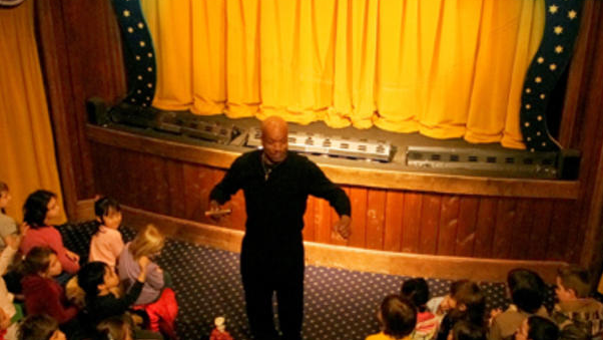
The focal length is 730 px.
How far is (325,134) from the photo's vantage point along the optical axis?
5368 mm

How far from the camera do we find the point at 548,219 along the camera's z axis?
16.2ft

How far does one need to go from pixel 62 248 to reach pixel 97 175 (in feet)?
4.84

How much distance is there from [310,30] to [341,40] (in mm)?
239

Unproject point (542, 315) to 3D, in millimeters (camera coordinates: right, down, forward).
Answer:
(1256, 757, 3812)

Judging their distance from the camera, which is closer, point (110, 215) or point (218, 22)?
point (110, 215)

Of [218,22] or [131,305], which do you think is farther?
[218,22]

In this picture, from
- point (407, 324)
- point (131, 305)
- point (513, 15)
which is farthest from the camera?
point (513, 15)

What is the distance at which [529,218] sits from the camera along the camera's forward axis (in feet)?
16.3

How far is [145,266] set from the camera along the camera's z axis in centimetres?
409

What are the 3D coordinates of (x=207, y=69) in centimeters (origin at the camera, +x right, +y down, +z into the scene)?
(-71, -76, 558)

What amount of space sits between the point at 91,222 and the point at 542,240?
11.3 ft

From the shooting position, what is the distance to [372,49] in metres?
5.19

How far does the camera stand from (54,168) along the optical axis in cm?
574

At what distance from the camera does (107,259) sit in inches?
174

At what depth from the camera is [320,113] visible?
18.3 ft

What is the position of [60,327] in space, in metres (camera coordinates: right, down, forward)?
(-1.34, 0.88, 4.08)

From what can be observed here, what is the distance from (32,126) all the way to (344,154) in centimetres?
237

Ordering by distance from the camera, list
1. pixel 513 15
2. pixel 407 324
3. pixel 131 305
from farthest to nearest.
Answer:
pixel 513 15
pixel 131 305
pixel 407 324

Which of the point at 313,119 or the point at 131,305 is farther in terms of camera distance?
the point at 313,119

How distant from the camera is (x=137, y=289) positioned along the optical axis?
3.98 m

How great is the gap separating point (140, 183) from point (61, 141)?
68 cm

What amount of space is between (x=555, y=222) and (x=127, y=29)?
3.35m
